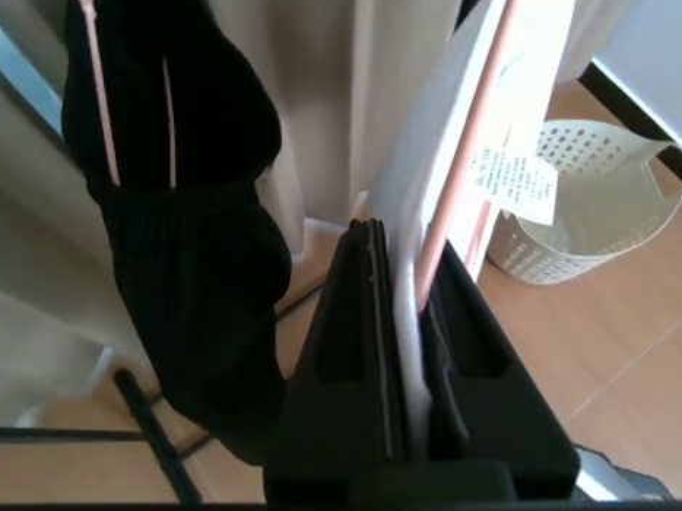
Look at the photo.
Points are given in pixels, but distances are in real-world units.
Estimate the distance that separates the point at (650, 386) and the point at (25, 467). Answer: 167.1 centimetres
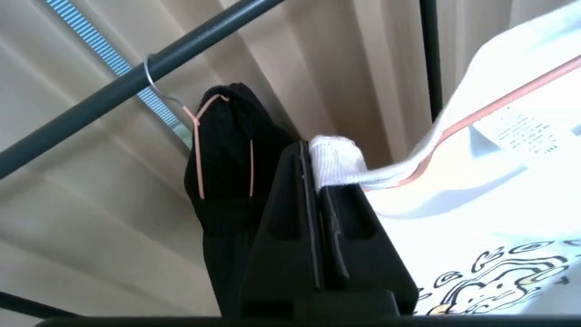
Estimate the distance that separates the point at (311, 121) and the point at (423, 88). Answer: 32.3 centimetres
